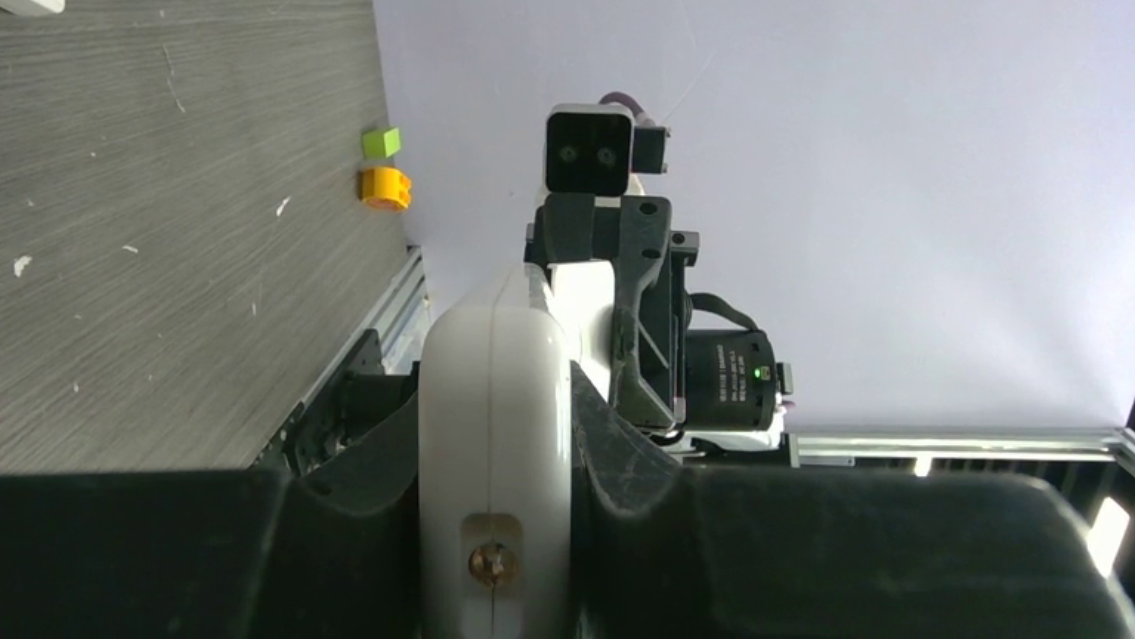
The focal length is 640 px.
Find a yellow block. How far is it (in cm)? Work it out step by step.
Position in the image: (384, 184)
Edges: (361, 188), (410, 188)
Span in the image = 410 − 361 = 49 px
Physical span ≈ 5.0 cm
Depth = focal length × physical span / span in the image = 640 × 5.0 / 49 = 65.3 cm
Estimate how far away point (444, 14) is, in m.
0.71
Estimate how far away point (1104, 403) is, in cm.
84.5
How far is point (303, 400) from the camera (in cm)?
52.3
